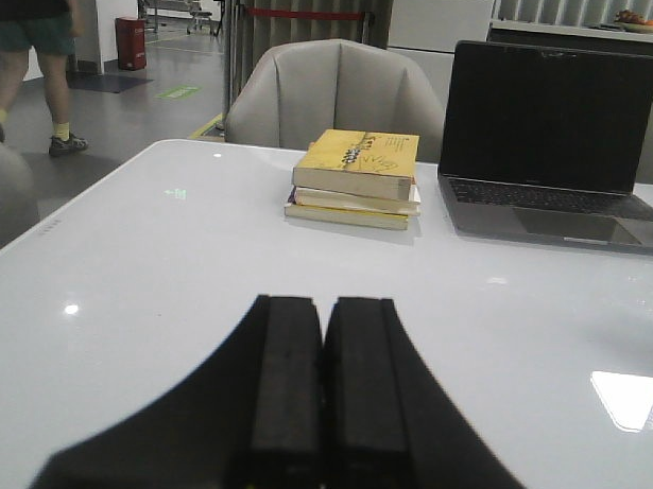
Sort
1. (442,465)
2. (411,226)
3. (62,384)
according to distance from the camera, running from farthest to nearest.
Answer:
1. (411,226)
2. (62,384)
3. (442,465)

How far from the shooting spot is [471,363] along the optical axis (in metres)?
0.420

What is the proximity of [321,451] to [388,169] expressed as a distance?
0.579 metres

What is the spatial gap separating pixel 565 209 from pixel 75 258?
2.024 feet

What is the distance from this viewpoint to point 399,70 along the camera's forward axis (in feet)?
3.767

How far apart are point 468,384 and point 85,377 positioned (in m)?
0.275

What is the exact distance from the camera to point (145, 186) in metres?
0.702

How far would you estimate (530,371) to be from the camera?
416mm

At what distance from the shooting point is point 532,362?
16.81 inches

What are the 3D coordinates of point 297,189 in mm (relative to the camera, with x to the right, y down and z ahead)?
(-35, -68, 639)

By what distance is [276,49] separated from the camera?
115.0cm

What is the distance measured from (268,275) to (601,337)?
12.07 inches

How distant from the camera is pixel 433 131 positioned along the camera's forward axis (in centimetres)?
108.9

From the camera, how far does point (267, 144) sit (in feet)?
3.670

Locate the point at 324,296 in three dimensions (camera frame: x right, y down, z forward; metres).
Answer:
(-0.002, 0.048, 0.489)

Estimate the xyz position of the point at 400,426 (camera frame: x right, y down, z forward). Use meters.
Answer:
(0.011, 0.026, 0.077)

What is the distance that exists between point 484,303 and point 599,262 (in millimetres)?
192

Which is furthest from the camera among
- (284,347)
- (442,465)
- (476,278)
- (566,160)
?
(566,160)

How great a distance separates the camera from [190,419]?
0.074 meters

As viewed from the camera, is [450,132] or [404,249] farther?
[450,132]

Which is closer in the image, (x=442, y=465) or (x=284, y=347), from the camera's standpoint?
(x=442, y=465)

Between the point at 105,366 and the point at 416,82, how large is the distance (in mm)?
947

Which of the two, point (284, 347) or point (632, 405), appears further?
point (632, 405)
